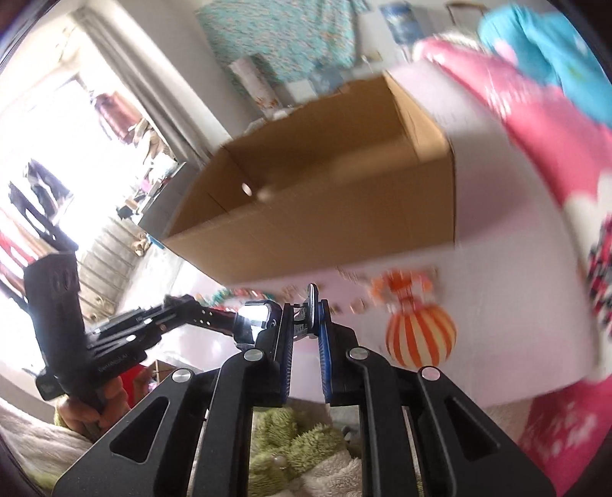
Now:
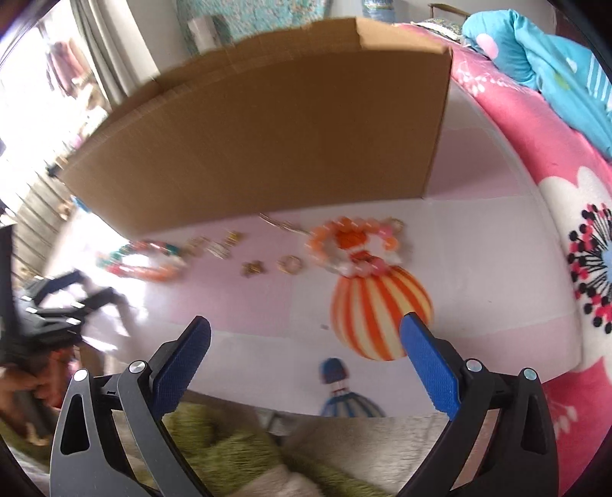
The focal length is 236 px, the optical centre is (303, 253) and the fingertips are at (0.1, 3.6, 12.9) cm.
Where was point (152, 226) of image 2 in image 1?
[249, 277]
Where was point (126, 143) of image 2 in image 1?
[231, 229]
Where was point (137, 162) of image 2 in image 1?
[240, 240]
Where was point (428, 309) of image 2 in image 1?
[453, 335]
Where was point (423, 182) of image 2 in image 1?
[452, 231]
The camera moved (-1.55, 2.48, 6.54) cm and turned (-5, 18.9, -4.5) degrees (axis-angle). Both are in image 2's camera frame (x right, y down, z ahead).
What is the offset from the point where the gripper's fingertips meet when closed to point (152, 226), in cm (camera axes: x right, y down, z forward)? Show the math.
Match in image 1: (249, 277)
Lens distortion: too large to triangulate
Estimated depth ≈ 20.8 cm
Right of the camera ≈ -15.7 cm
Down from the camera ≈ -2.8 cm
From the fingertips = (right, down, depth) − fingertips = (-15.7, -2.8, 20.8) − (0.1, 3.6, 12.9) = (-15.8, -6.4, 7.9) cm
Is that point where the fingertips would close? no
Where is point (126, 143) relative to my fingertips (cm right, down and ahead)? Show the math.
Match in image 1: (231, 229)
Lens distortion: too large to triangulate
Estimated depth ≈ 11.6 cm
Right of the camera ≈ -12.3 cm
Down from the camera ≈ -7.7 cm
From the fingertips = (right, down, depth) − fingertips = (-12.3, -7.7, 11.6) − (0.1, 3.6, 12.9) = (-12.4, -11.3, -1.3) cm
Is that point where the fingertips would close? no
